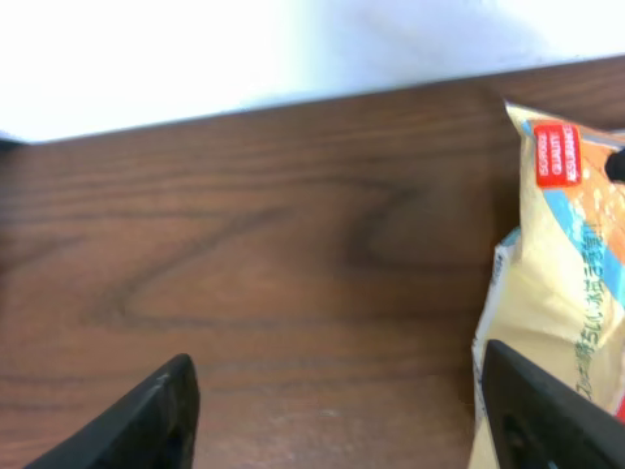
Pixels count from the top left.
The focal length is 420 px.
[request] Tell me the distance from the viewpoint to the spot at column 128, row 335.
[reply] Estimated at 22.2 centimetres.
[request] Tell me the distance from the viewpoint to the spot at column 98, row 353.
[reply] Estimated at 22.0 centimetres.
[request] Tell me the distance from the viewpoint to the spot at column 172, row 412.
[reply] Estimated at 8.2 centimetres.
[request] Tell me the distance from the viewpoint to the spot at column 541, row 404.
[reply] Estimated at 6.8 centimetres.
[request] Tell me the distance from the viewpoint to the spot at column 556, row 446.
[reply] Estimated at 6.5 centimetres.
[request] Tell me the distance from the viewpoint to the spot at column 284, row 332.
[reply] Estimated at 21.4 centimetres.
